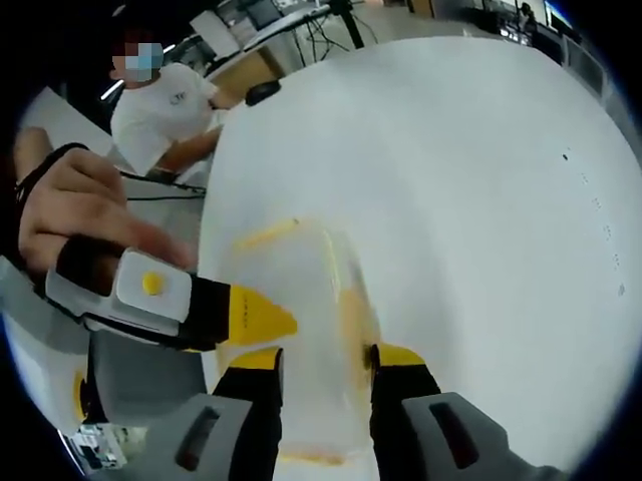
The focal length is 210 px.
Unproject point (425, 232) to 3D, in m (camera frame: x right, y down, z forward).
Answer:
(0.098, -0.014, 0.190)

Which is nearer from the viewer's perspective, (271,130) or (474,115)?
(474,115)

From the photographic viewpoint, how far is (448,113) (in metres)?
0.22

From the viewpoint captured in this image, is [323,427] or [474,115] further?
[474,115]

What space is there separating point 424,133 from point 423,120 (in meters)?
0.03

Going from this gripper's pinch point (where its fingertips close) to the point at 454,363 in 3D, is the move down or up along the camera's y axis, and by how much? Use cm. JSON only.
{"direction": "down", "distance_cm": 4.8}

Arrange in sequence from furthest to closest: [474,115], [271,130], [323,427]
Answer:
1. [271,130]
2. [474,115]
3. [323,427]

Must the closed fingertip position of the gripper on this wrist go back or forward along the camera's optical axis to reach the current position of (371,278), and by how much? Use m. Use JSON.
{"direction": "forward", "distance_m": 0.069}

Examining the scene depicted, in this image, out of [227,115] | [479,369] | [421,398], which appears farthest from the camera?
[227,115]

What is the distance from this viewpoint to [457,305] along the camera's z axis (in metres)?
0.16

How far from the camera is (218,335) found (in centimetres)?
9.1

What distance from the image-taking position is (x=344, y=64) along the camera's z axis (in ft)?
1.17

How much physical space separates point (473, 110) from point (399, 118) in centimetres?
12.4

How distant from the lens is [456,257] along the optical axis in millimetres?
172

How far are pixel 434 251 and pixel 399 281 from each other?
44 mm

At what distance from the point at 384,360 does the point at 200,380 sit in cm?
31.1

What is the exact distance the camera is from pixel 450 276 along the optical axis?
0.17 metres

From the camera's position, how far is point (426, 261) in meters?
0.18

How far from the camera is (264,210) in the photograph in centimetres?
27.6

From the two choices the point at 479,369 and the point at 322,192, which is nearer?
the point at 479,369

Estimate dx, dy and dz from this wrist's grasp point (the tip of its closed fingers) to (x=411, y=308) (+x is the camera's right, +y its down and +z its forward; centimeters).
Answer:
(6.7, 0.0, 4.6)

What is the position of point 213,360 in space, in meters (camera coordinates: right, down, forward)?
(-0.152, 0.155, 0.231)

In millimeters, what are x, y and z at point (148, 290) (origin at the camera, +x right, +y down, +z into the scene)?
(-73, 18, 65)

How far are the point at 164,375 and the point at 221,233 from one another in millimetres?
241

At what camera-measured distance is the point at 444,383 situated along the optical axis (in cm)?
13.9

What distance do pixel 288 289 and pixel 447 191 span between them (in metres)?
0.20

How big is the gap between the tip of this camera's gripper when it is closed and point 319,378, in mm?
89
